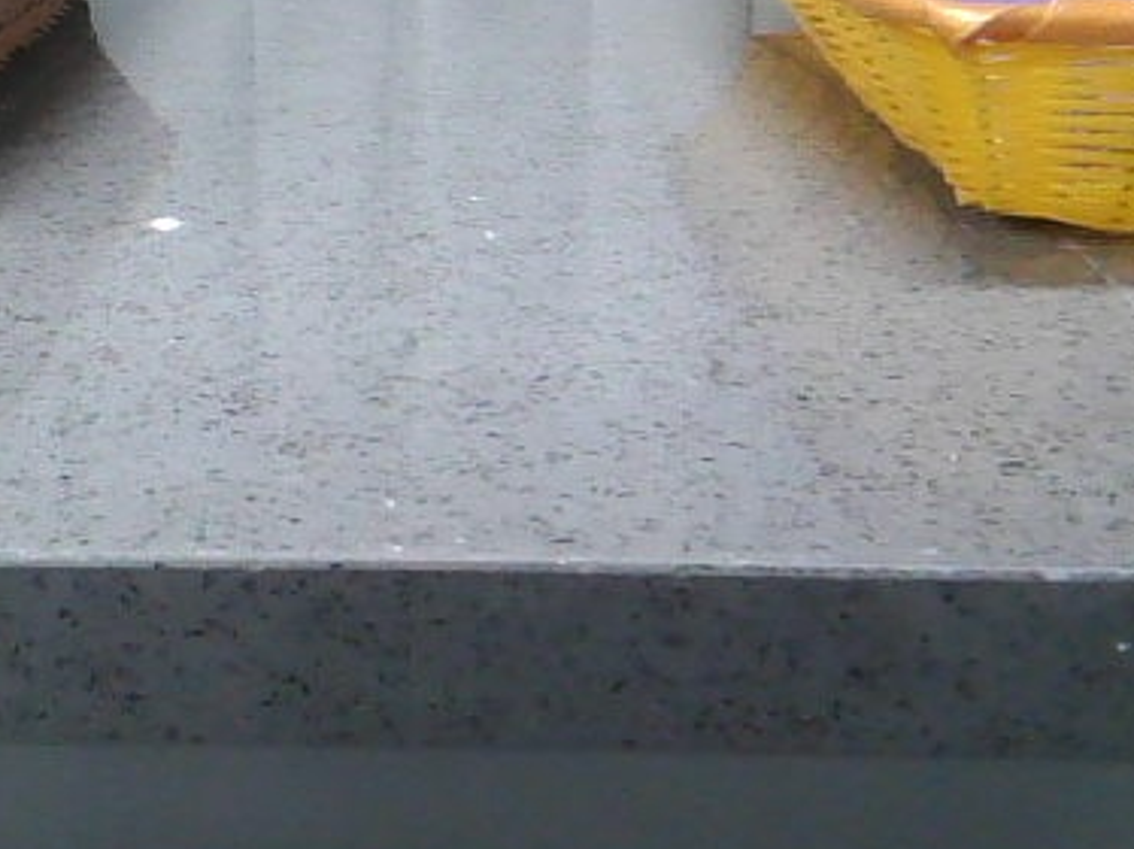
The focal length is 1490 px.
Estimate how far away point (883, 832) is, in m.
0.295
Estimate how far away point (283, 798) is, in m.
0.294
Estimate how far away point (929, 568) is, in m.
0.251
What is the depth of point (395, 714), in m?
0.262
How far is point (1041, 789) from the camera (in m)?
0.291
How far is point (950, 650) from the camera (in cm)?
25.5
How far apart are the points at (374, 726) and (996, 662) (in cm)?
10.8
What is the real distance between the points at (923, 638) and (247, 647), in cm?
11.5
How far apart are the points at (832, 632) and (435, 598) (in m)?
0.068
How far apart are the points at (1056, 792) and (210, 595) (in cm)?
17.0
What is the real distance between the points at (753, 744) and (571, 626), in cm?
4.1
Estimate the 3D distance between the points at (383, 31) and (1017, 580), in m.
0.664
